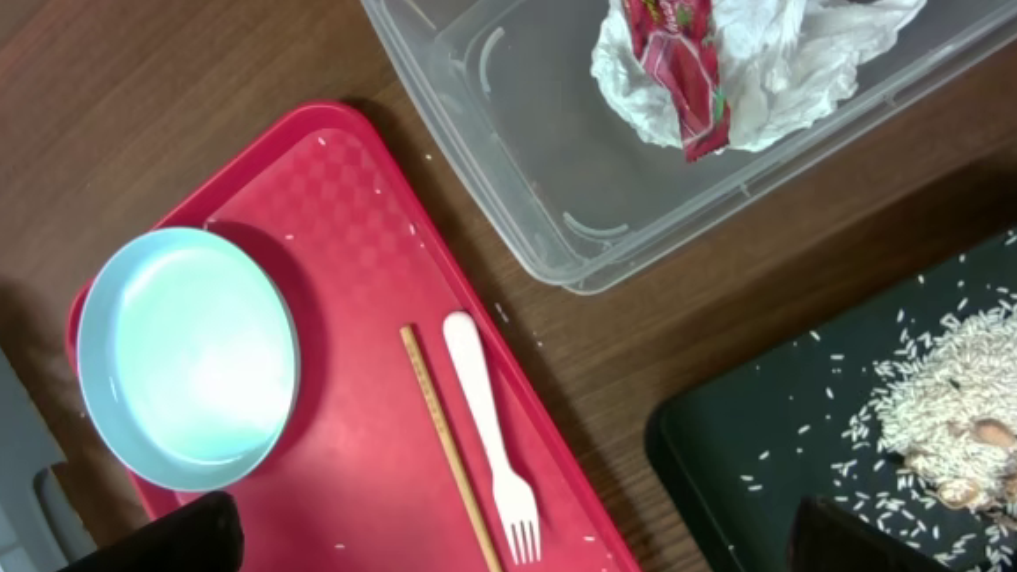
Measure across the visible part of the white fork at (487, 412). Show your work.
Actual size ~ 16.4 cm
Edge pixels: (457, 311), (533, 560)
Apparent size = sqrt((533 - 457)**2 + (560 - 311)**2) = 260 px
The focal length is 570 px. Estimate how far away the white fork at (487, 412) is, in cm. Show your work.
Distance = focal length * actual size / apparent size = 570 * 16.4 / 260 = 36.0 cm
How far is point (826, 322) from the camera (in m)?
0.32
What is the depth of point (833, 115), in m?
0.31
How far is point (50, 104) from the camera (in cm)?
44.5
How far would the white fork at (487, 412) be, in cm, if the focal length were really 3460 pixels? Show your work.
Distance = focal length * actual size / apparent size = 3460 * 16.4 / 260 = 218.2 cm
